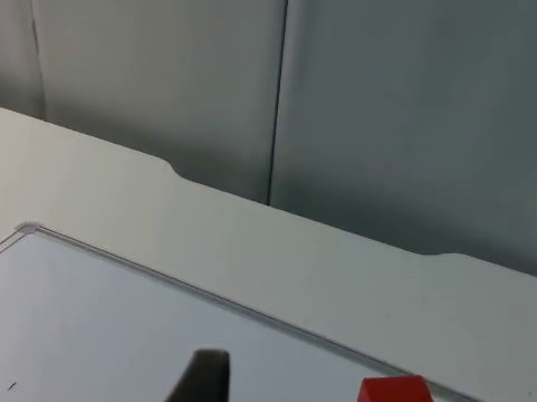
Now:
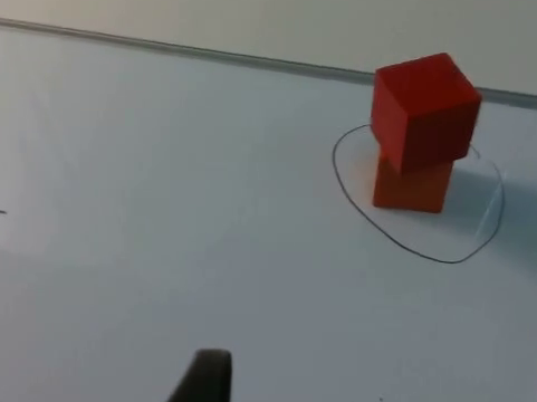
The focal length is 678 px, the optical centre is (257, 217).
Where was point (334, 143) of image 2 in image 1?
out of view
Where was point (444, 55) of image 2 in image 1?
[420, 377]
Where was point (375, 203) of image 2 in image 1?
out of view
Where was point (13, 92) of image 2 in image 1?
[52, 305]
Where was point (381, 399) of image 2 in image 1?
out of view
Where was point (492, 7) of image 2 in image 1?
[472, 309]
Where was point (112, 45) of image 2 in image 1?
[144, 276]
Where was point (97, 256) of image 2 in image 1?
out of view
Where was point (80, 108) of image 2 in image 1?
[106, 334]
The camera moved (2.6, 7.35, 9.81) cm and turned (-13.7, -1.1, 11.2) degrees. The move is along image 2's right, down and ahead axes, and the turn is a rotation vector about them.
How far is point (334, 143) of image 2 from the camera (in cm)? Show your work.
Same point in image 1: out of view, so can't triangulate
Estimated depth ≈ 54.0 cm
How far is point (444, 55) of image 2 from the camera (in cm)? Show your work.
Same point in image 1: (420, 377)
Lens distortion: small
Without the rotation = (420, 377) rotated by (13.7, 1.1, -11.2) degrees = (442, 178)
Disparity in y = 178 − 55 = 123 px
Pixels from centre = 178 − 217 = -39 px
Depth = (focal length × move down − pixels from centre × move ahead) ÷ disparity = (678 × 7.35 − (-39) × 9.81) ÷ 123 = (4983.3 − (-382.59)) ÷ 123 = 5365.89 ÷ 123 = 43.6 cm
